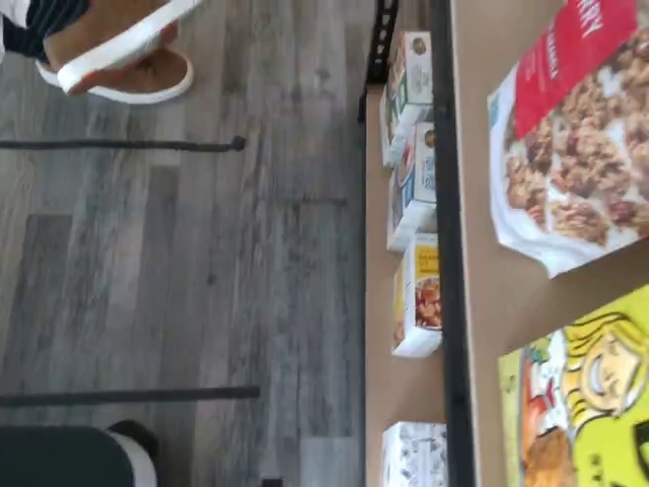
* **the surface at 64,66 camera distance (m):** 1.07
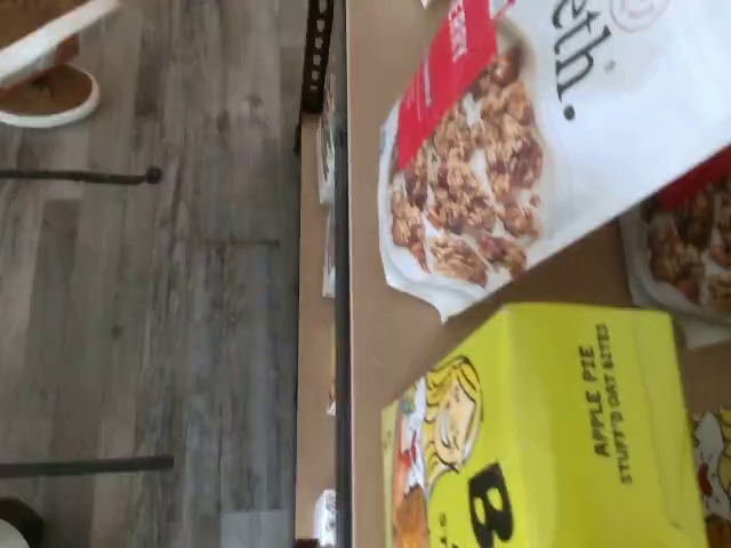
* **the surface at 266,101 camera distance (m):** 1.24
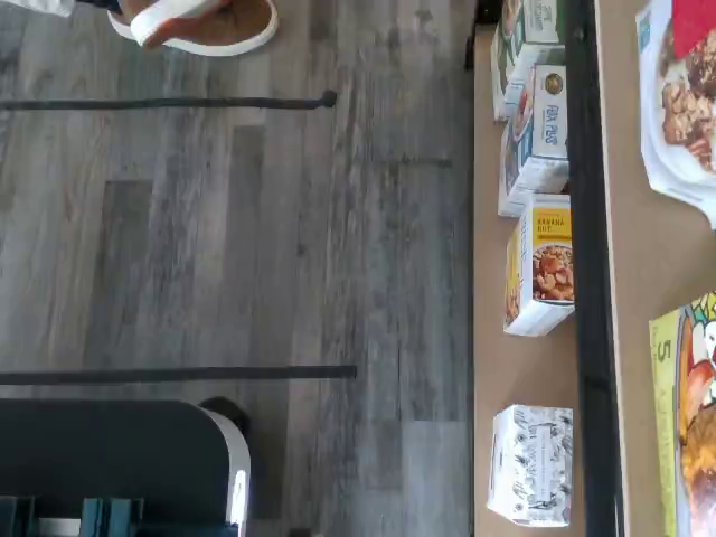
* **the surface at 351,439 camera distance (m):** 1.00
